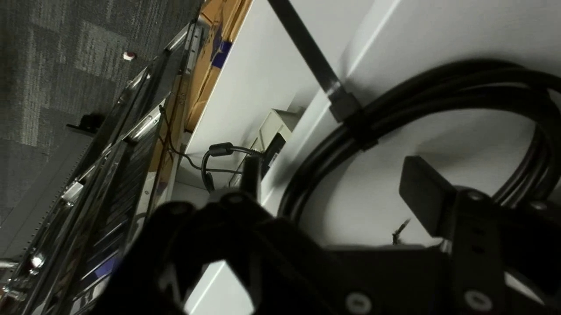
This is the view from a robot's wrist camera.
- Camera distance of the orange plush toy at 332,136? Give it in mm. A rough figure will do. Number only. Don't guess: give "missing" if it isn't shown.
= missing
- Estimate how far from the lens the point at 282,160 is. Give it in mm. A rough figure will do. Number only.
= 172
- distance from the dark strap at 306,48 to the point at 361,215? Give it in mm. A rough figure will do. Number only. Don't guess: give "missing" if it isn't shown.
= 104
